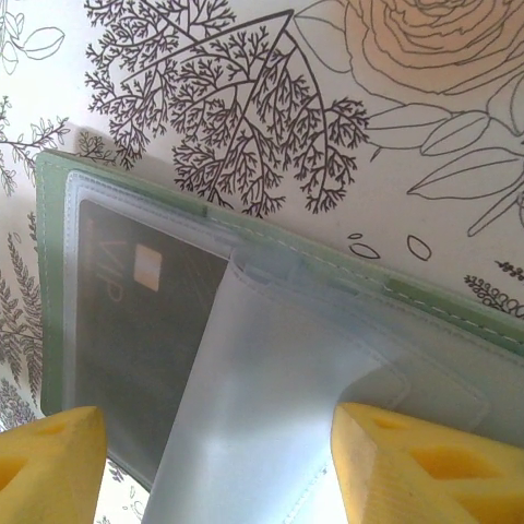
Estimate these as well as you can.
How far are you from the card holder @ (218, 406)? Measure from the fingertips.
0.4 inches
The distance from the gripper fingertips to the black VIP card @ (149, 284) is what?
1.5 inches
